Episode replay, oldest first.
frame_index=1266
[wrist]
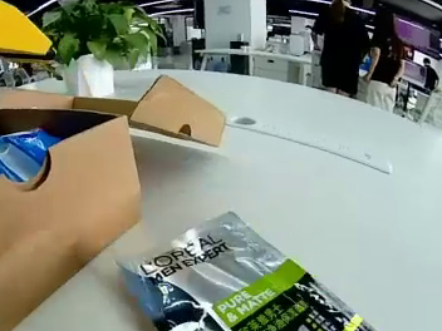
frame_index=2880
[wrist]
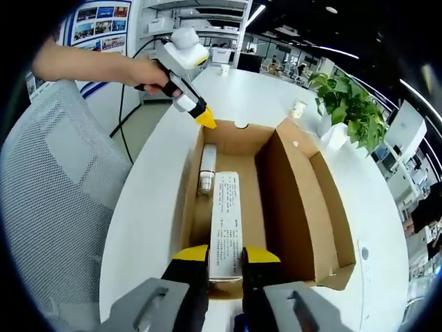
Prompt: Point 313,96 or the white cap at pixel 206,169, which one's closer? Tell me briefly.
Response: It's the white cap at pixel 206,169.

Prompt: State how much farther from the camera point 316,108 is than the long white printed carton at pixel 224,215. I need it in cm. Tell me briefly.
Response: by 67.8 cm

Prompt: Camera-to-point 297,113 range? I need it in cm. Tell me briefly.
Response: Its depth is about 56.2 cm.

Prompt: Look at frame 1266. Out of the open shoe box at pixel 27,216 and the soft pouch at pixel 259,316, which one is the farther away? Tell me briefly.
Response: The soft pouch is farther.

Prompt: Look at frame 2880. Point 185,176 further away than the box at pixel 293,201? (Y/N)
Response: Y

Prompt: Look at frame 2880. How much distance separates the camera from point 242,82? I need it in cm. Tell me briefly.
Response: 81.4 cm, roughly.

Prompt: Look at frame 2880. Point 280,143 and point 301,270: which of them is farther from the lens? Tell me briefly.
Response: Looks like point 280,143.

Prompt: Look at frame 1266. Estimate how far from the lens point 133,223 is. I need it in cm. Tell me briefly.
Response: Its depth is about 19.9 cm.

